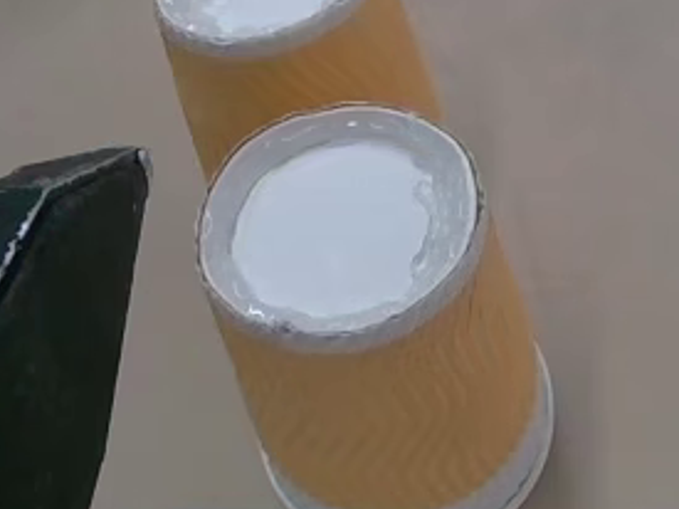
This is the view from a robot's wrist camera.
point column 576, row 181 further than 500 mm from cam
No.

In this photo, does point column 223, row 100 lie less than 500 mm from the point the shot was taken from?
Yes.

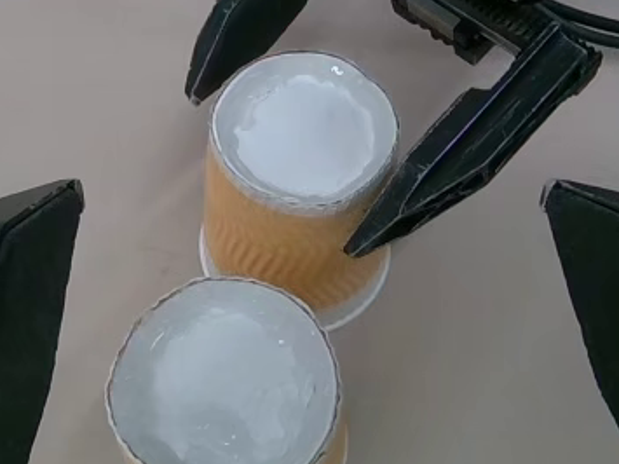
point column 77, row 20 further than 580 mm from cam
No.

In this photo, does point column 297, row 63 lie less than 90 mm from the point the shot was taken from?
No.

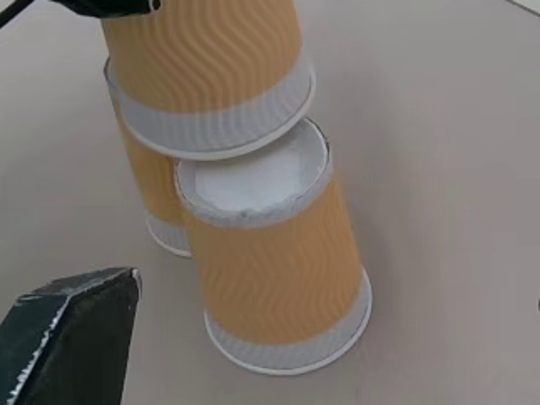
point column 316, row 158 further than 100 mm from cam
Yes.

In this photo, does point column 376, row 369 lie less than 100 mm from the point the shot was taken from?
No.

